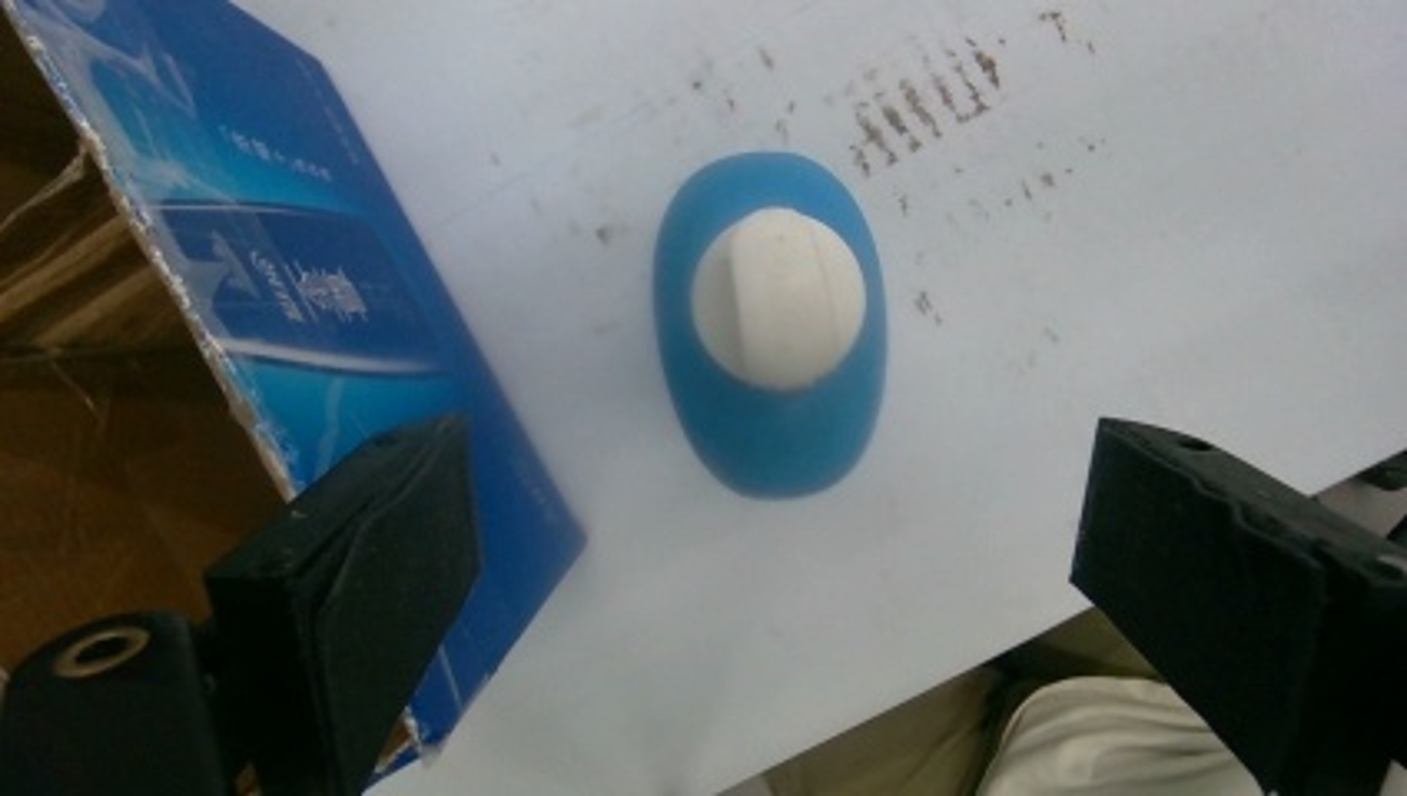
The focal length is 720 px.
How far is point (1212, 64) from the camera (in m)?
0.306
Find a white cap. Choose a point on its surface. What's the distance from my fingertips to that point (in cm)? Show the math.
Where the fingertips would meet: at (765, 446), depth: about 11.4 cm
White cap: at (781, 300), depth: about 12.8 cm
Forward = object depth - fingertip depth = 12.8 - 11.4 = 1.4 cm
Right of the fingertips: about 0.4 cm
Down from the fingertips: about -2.5 cm
Straight-line distance = sqrt(forward^2 + right^2 + down^2) = sqrt(1.4^2 + 0.4^2 + (-2.5)^2) = 2.9 cm
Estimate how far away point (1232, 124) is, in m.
0.308
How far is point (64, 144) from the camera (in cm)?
28.2
